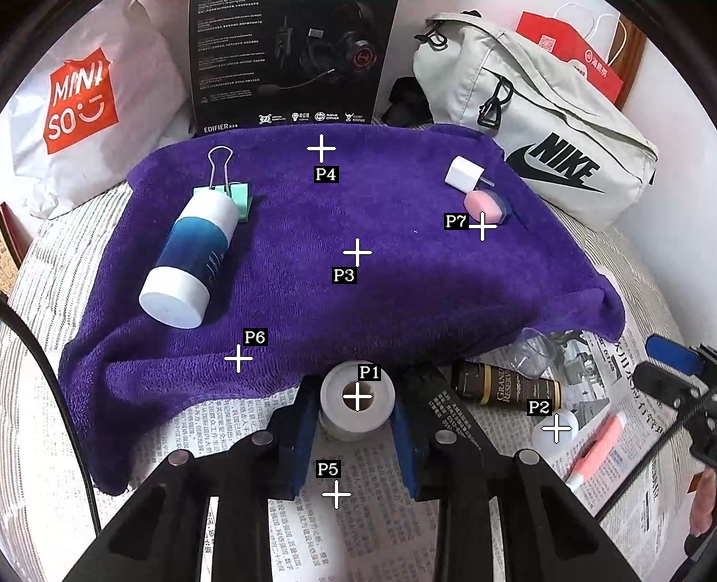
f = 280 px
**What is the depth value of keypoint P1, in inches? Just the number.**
4

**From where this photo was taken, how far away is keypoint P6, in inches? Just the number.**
4

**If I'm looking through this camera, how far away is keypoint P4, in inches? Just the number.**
9

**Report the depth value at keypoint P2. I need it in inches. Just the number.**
4

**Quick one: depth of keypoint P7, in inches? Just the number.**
9

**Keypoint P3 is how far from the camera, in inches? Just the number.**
7

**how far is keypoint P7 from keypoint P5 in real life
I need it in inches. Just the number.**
9

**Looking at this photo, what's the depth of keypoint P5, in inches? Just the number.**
4

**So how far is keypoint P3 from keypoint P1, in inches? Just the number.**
4

